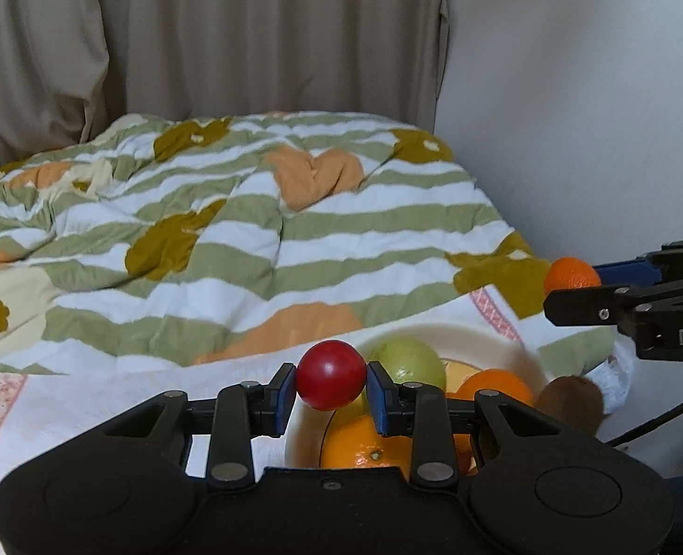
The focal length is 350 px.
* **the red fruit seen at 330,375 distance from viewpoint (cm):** 14.1
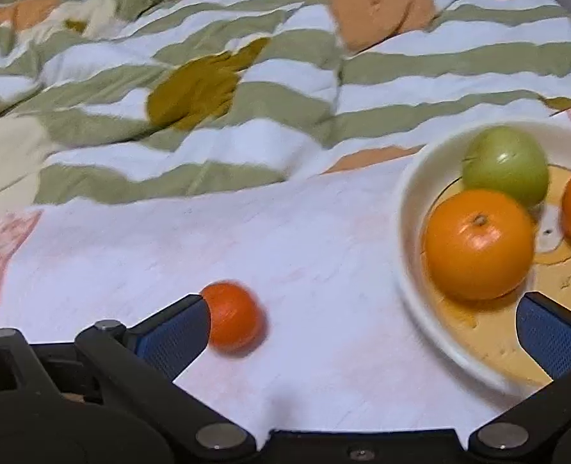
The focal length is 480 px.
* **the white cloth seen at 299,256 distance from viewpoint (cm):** 28.3
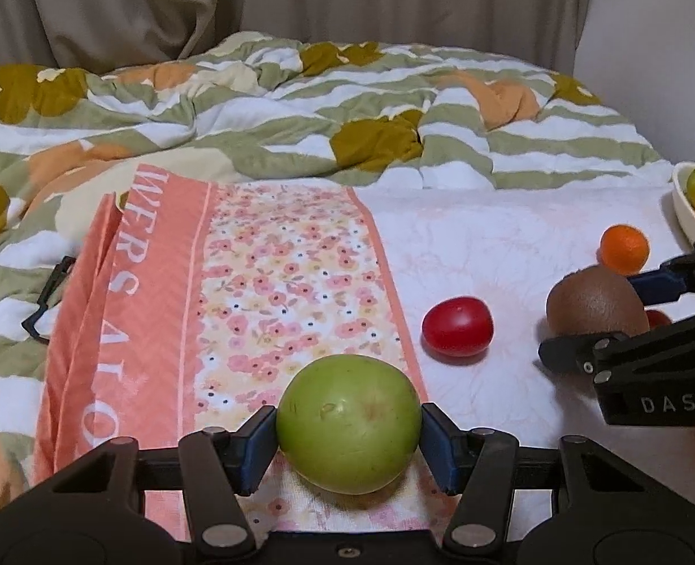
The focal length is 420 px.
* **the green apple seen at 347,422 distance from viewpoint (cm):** 12.2
